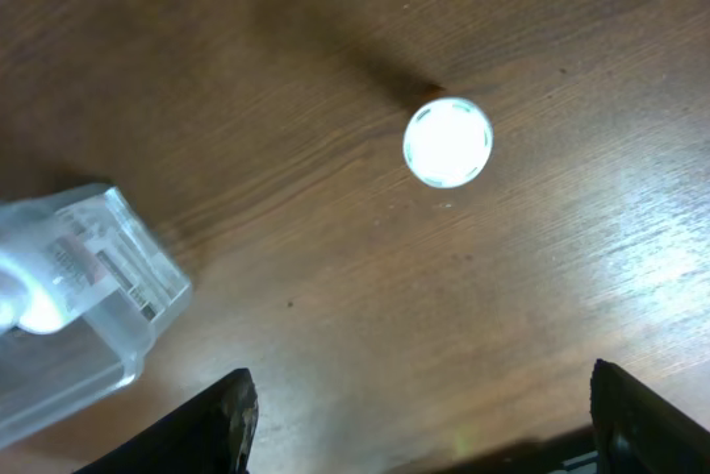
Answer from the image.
Input: lateral offset of the white cap near column 450, row 127 from the gripper fingers? Use millimeters.
Output: Should be 16 millimetres right.
Input: Give the along-axis distance from the fingertip plane to the white cap near column 450, row 127. Use millimeters.
Output: Roughly 94 millimetres.
Input: To aim at the white cap near column 450, row 127, must I shift up or down in what my camera sees?
Output: That's a move up.
